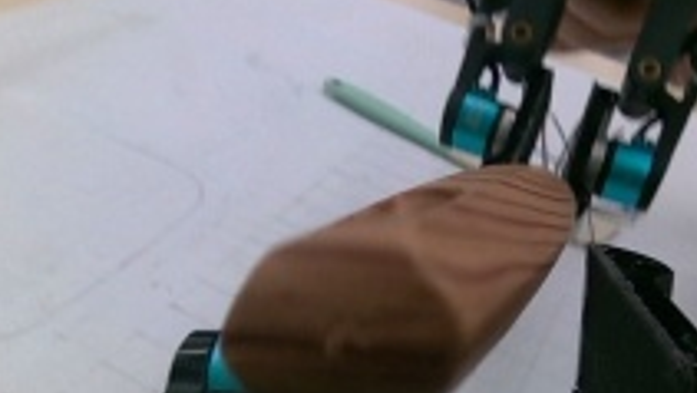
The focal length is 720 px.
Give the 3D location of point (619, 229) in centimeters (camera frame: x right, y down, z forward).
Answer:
(15.6, 1.9, 39.8)

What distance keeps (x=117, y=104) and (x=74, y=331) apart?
18.3 cm

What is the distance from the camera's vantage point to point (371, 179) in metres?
0.403

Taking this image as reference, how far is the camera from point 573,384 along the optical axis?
29.4 cm

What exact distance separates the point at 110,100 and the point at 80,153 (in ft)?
0.192

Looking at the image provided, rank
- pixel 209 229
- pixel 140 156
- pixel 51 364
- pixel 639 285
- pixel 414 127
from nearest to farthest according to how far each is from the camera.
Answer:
pixel 639 285, pixel 51 364, pixel 209 229, pixel 140 156, pixel 414 127

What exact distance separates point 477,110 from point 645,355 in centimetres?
10.7

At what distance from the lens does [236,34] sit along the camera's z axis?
1.758 feet

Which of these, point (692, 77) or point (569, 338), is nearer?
point (692, 77)

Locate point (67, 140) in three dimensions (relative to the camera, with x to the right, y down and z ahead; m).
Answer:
(-0.144, -0.028, 0.393)

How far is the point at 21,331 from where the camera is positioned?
281 mm

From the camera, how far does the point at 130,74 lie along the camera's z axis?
1.525 feet

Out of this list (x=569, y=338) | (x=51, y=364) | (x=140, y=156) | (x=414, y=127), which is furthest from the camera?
(x=414, y=127)

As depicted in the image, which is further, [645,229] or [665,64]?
[645,229]

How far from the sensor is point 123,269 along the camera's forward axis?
31.7cm

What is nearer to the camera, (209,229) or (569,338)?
(569,338)

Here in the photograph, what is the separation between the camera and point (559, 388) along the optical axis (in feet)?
0.953

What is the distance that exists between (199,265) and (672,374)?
273 millimetres

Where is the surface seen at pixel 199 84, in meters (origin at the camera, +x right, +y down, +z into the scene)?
(-0.090, -0.068, 0.466)

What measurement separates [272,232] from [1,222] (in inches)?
4.63

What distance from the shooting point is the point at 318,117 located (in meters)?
0.454

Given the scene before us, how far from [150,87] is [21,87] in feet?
0.226

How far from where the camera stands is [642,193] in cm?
16.6
